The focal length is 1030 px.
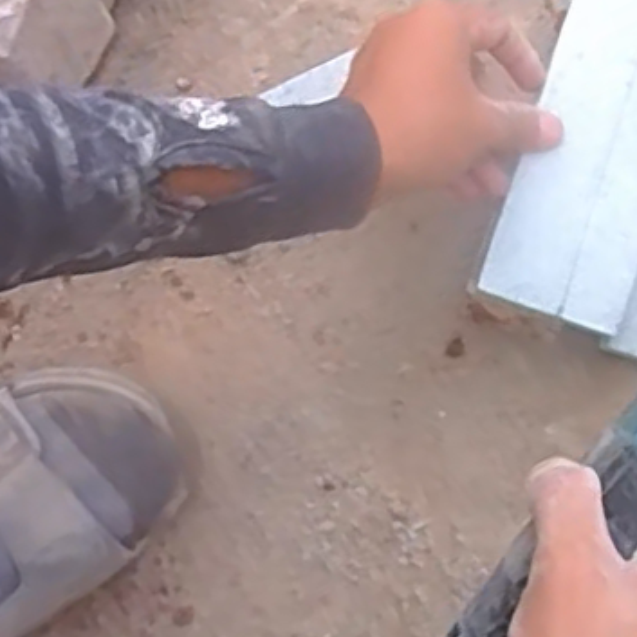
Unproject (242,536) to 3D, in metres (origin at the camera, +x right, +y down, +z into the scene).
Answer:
(-0.036, 0.108, 0.527)

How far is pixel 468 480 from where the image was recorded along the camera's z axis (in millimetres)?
510

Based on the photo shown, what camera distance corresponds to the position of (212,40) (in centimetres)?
58.2

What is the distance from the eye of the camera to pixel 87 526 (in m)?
0.49

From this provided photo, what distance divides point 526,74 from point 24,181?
252mm

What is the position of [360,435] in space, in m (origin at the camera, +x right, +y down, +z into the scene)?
(0.022, 0.059, 0.527)

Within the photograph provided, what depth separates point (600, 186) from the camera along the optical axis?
0.48 m

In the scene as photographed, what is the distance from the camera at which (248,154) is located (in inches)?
14.80

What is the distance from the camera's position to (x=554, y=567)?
33.6 cm

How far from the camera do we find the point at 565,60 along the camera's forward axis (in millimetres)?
493

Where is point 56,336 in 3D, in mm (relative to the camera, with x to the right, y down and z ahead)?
(-135, 8, 563)

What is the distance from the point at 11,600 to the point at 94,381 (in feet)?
0.34

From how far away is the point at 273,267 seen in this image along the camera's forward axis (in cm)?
55.0

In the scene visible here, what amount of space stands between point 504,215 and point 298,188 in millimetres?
131

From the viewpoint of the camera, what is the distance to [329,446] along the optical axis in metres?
0.53

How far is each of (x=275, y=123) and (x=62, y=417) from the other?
0.687 ft

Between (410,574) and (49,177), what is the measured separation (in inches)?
10.52
